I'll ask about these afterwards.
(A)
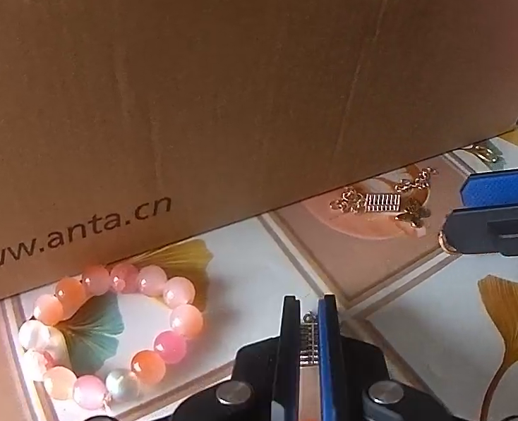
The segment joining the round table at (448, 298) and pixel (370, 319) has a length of 3.1 cm.
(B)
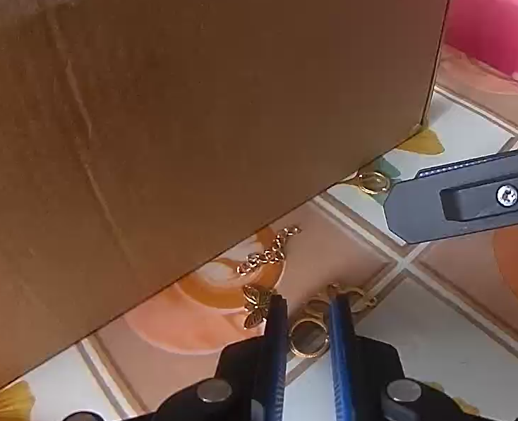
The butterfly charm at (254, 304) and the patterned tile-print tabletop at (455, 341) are 6.4 cm apart.
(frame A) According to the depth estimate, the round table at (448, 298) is 14.0 cm from the camera.
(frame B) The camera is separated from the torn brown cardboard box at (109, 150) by 9.6 cm.
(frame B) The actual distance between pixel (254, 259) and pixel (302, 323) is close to 2.9 cm.
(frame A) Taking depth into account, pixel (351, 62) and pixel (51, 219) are 10.1 cm apart.
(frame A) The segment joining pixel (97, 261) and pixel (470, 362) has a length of 12.7 cm.
